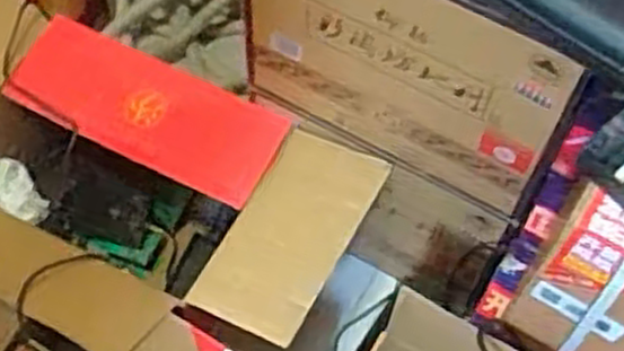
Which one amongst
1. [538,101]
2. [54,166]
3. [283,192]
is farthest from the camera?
[54,166]

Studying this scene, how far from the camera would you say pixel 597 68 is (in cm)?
77.6

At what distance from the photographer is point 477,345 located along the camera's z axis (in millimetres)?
884

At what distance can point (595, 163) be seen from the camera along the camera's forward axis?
0.74m

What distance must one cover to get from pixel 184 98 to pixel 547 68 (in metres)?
0.52

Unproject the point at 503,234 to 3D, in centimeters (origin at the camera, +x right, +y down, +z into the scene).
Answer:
(23.6, 7.3, 109.9)

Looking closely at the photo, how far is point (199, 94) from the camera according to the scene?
1.19 meters

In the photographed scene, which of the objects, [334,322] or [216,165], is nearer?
[216,165]

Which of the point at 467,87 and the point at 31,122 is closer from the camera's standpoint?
the point at 467,87

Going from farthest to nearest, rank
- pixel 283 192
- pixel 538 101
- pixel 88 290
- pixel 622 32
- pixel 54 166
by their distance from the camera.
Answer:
pixel 54 166, pixel 283 192, pixel 88 290, pixel 538 101, pixel 622 32

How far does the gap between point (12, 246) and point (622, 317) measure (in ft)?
2.17

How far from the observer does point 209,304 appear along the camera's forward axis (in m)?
1.03

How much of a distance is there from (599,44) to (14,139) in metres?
0.80

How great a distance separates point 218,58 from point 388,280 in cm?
46.1

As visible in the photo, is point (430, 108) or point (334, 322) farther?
point (334, 322)

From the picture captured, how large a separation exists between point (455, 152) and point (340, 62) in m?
0.17

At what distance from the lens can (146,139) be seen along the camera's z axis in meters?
1.16

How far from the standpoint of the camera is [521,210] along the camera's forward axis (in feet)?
3.52

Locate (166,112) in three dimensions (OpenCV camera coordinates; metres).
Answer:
(-0.193, -0.083, 1.181)

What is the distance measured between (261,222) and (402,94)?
0.25 meters

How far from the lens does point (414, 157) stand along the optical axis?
1.07 m

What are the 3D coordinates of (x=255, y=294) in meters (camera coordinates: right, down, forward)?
(-0.066, 0.139, 1.034)

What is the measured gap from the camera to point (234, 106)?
1.18m
